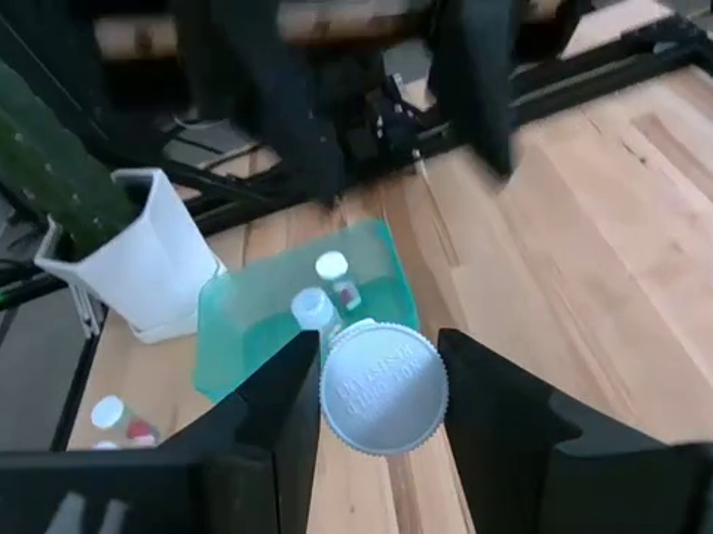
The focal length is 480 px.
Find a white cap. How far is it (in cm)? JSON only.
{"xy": [385, 389], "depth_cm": 9.8}
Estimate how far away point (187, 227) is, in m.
0.478
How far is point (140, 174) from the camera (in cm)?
47.5
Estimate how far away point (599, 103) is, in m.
0.519
